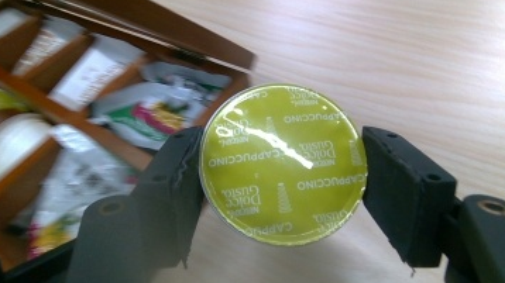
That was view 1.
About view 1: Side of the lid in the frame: left.
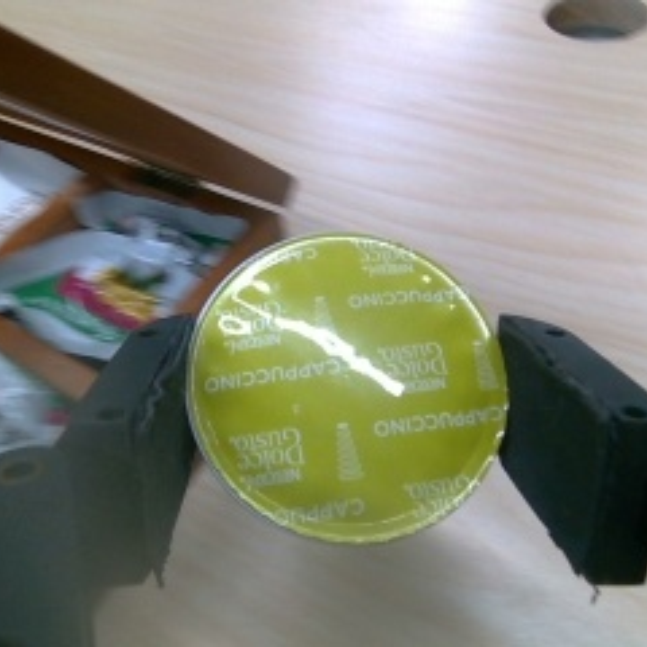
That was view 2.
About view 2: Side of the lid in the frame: left.
